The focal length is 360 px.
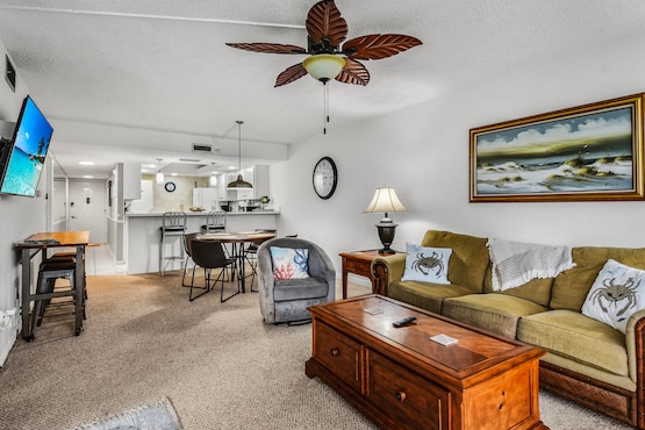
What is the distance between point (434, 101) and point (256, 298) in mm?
3137

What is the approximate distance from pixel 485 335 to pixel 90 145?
5.67m

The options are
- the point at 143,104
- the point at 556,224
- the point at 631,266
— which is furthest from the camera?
the point at 143,104

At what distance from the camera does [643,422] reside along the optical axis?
1810 mm

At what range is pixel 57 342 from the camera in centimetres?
300

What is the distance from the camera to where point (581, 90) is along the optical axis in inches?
115

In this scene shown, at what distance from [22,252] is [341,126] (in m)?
4.11

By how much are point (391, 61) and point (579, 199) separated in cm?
191

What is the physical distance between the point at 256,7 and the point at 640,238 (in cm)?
311

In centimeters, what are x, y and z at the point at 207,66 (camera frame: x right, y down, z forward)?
(-103, -132, 318)

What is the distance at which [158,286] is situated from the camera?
510cm

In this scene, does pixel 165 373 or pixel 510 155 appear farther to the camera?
pixel 510 155

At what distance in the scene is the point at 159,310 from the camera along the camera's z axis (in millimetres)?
3916

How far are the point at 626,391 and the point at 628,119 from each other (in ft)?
6.29

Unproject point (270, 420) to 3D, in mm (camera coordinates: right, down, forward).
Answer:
(-279, 1089, 1928)

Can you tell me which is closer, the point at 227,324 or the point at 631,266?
the point at 631,266

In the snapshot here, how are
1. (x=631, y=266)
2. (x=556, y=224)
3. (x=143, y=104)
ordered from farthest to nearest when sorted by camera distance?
(x=143, y=104), (x=556, y=224), (x=631, y=266)

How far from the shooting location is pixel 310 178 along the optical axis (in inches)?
249

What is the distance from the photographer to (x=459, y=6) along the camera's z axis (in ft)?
7.51

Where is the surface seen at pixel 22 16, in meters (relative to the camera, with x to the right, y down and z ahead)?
(-1.97, -1.30, 2.33)

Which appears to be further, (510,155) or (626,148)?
(510,155)

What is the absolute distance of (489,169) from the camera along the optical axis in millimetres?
3563

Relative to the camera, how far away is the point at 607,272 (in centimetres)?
237
